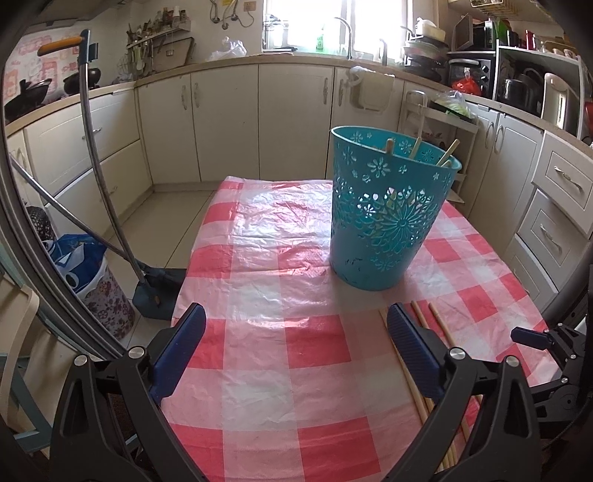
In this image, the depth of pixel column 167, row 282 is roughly 628mm.
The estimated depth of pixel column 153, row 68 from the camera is 1032mm.
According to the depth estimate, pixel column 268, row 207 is 376mm from the camera.
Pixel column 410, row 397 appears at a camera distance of 148mm.
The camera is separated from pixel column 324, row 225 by 348mm.
